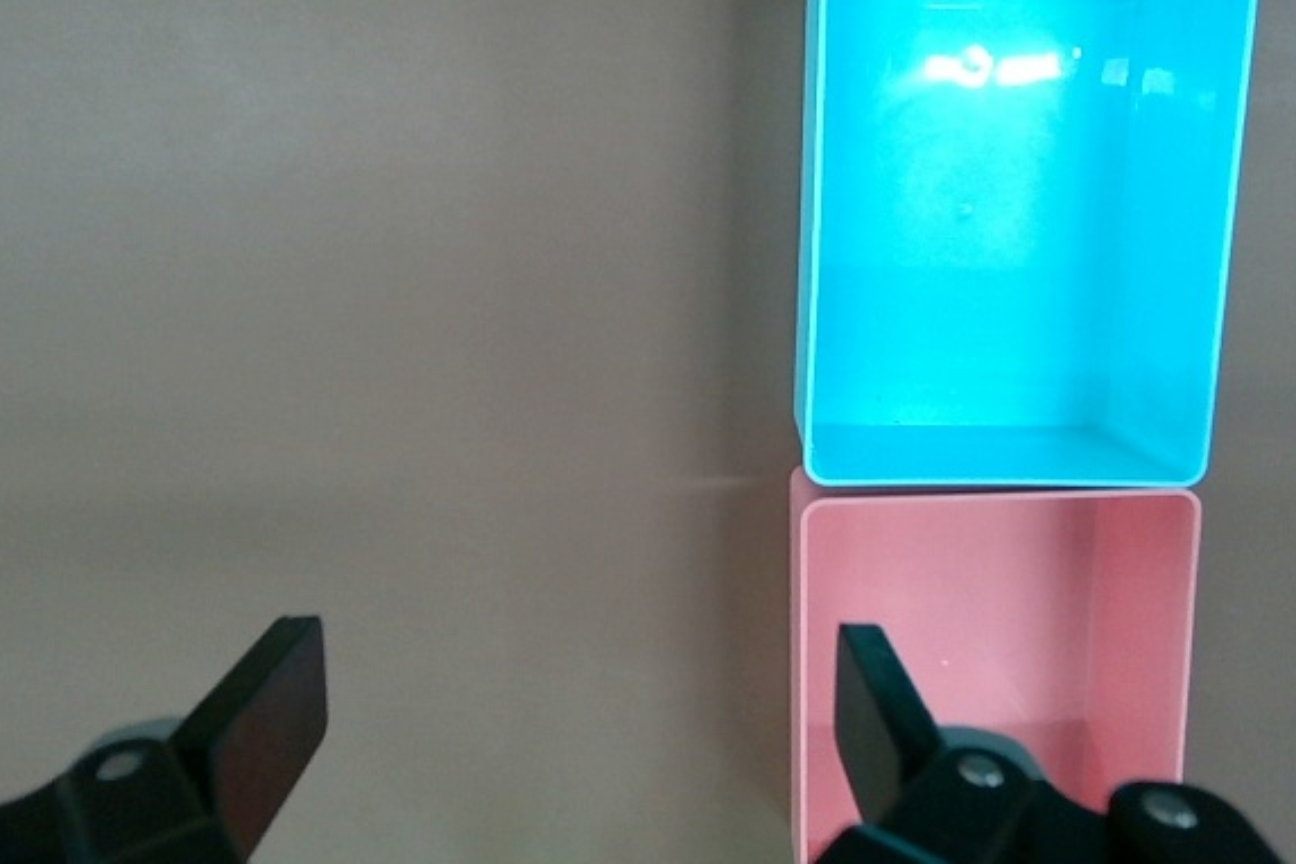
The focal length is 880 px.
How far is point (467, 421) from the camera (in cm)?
61.9
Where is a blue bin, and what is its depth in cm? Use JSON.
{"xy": [1030, 84], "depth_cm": 58.4}
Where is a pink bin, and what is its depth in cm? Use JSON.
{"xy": [1034, 614], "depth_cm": 63.3}
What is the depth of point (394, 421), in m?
0.619
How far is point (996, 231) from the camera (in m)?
0.598
